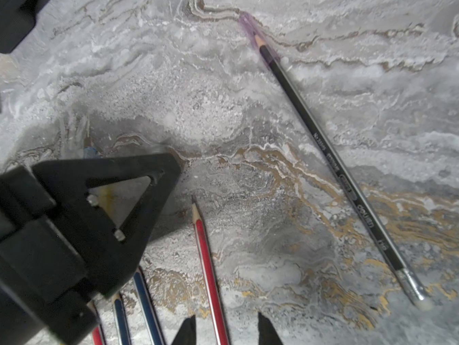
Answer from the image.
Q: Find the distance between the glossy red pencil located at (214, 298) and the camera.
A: Around 153 millimetres.
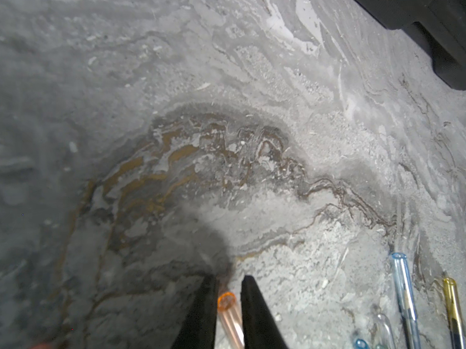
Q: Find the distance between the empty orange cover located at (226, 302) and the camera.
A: Around 100 millimetres.
